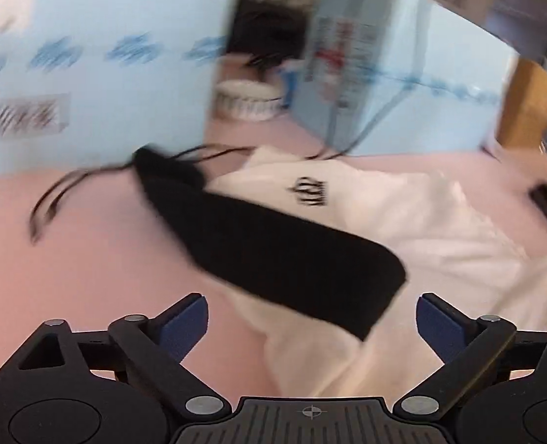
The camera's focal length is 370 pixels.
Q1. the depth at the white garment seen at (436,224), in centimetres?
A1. About 43.9 centimetres

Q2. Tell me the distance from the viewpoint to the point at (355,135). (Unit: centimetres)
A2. About 55.0 centimetres

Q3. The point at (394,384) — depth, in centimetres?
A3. About 22.5 centimetres

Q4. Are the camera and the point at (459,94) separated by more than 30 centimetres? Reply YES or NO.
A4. YES

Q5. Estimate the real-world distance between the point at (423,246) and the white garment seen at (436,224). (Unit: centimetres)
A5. About 7.9 centimetres

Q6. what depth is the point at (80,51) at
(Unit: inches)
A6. About 12.3 inches

